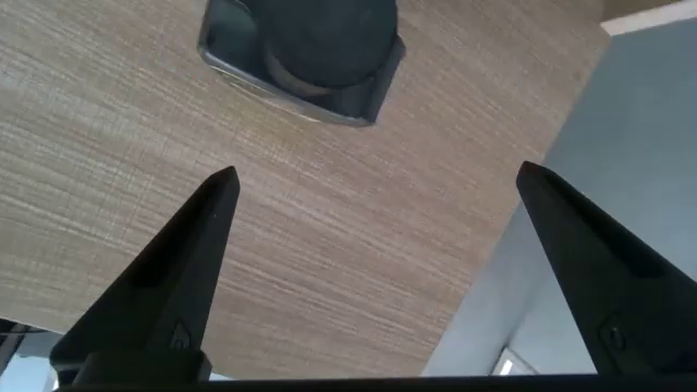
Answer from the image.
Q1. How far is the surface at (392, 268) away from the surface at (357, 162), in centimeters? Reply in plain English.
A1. From the surface at (392, 268) to the surface at (357, 162) it is 9.0cm.

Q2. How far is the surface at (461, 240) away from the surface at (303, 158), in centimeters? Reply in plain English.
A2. From the surface at (461, 240) to the surface at (303, 158) it is 14.6cm.

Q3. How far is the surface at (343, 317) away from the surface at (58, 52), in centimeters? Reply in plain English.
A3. From the surface at (343, 317) to the surface at (58, 52) it is 23.8cm.

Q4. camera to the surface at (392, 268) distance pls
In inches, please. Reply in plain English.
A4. The depth of the surface at (392, 268) is 10.8in.

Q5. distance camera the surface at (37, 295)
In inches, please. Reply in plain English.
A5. The estimated depth of the surface at (37, 295) from the camera is 7.8in.

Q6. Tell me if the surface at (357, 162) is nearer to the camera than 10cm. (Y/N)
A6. N

